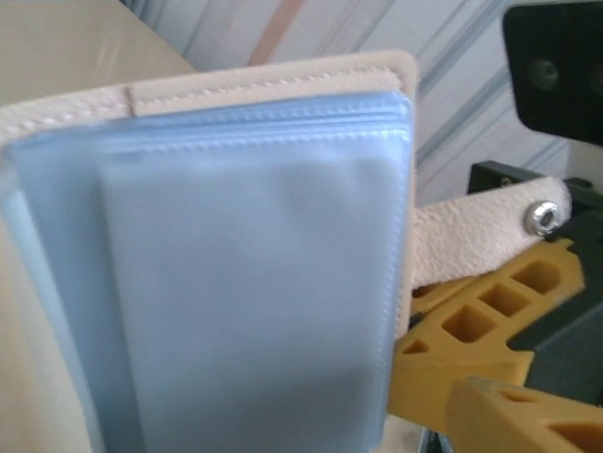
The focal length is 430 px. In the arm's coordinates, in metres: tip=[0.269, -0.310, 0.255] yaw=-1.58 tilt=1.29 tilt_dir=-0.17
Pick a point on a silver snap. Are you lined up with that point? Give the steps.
Silver snap: at (543, 218)
Where the gripper would land, going straight down: (262, 398)
Offset right in the picture ≈ 0.062 m
Offset up in the picture ≈ 0.048 m
Picture right, in the arm's axes = (cos(yaw), sin(yaw)) = (cos(-1.58), sin(-1.58)) = (-0.009, -1.000)
Picture up, in the arm's axes = (-sin(yaw), cos(yaw)) = (1.000, -0.009)
Move = offset right × picture right + offset up × picture up = 0.062 × (-0.009, -1.000) + 0.048 × (1.000, -0.009) = (0.047, -0.062) m
Goal = tip + move = (0.269, -0.310) + (0.047, -0.062) = (0.316, -0.372) m
Length of the move = √(0.047² + (-0.062)²) = 0.078 m
Lined up (within 0.02 m)? 0.078 ≥ 0.02, so no
